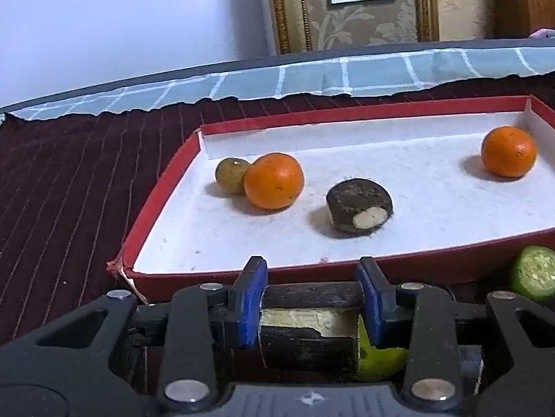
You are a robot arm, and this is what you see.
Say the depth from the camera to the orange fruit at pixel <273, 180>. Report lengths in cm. 29.0 cm, roughly.
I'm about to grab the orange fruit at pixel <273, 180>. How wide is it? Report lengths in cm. Probably around 4.3 cm.
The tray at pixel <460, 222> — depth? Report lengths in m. Roughly 0.266 m from the viewpoint.
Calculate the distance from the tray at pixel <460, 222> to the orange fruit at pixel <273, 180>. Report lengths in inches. I'd say 5.1 in.
